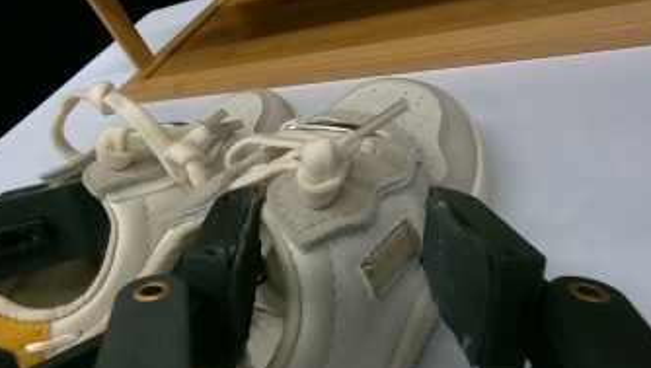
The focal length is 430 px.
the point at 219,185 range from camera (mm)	97
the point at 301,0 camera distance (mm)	357
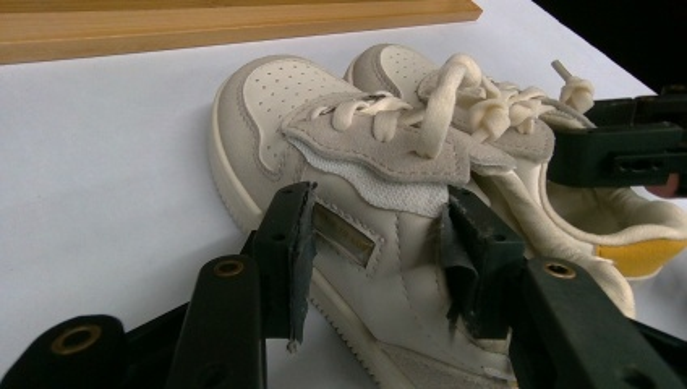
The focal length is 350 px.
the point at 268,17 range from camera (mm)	213
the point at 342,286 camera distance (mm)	95
